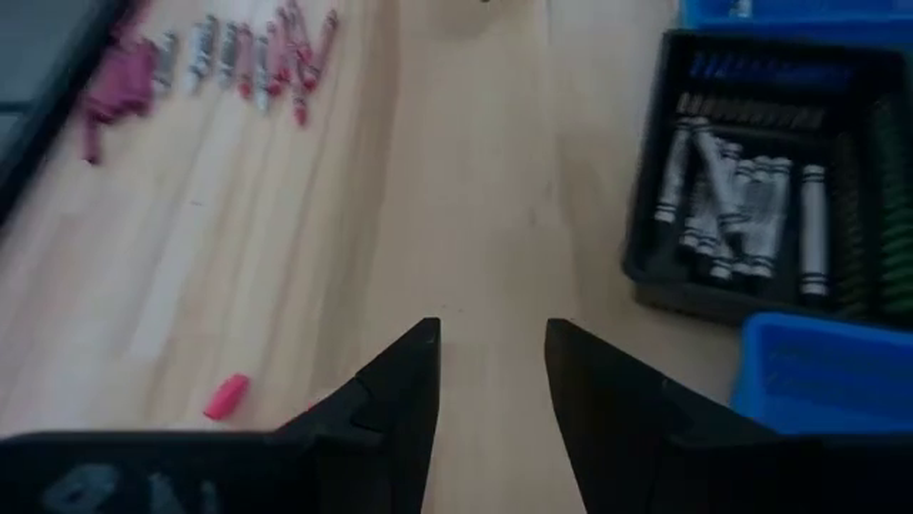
Prompt: Is the silvery-grey crayon at [813, 287] situated within 10 cm of the tips of the gripper's fingers, straight-line? Return a boolean.
Response: False

Prompt: With the gripper held still, toward which side of the image should the black basket at [858, 76] be moved to come in line with it?
Response: left

Prompt: In image coordinates, must the black basket at [858, 76] move up or down to reach the silvery-grey crayon at [813, 287]?
Response: down

